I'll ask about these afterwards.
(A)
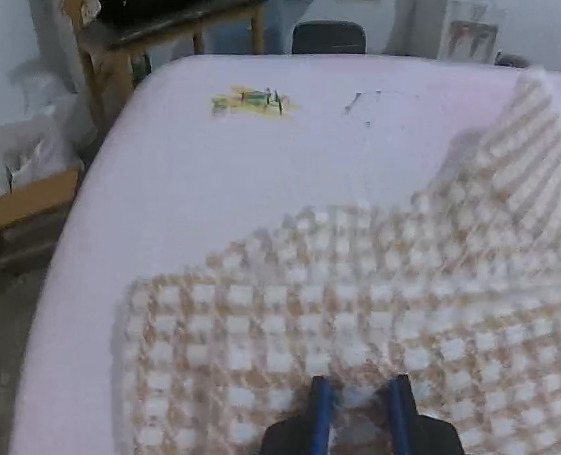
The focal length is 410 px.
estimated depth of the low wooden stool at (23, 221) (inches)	28.3
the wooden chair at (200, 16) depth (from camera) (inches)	31.3
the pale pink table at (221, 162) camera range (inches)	9.6
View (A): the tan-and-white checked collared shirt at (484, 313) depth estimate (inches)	5.2
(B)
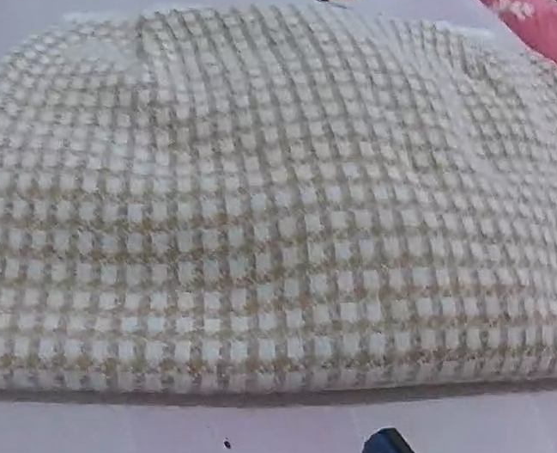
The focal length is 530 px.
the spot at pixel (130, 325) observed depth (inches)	8.4
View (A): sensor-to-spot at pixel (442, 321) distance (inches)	5.3
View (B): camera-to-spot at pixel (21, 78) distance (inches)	11.2
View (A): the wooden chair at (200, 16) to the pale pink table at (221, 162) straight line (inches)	28.0
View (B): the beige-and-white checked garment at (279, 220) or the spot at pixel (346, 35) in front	beige-and-white checked garment at (279, 220)
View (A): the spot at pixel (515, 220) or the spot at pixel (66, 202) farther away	spot at pixel (66, 202)
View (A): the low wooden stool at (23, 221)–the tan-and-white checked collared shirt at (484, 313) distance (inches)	33.2
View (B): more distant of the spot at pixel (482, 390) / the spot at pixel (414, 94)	spot at pixel (414, 94)
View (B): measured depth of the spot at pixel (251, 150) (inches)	10.2
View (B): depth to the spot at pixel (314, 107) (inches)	10.8
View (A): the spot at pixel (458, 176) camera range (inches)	7.3
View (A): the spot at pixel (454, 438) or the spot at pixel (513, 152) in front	spot at pixel (454, 438)
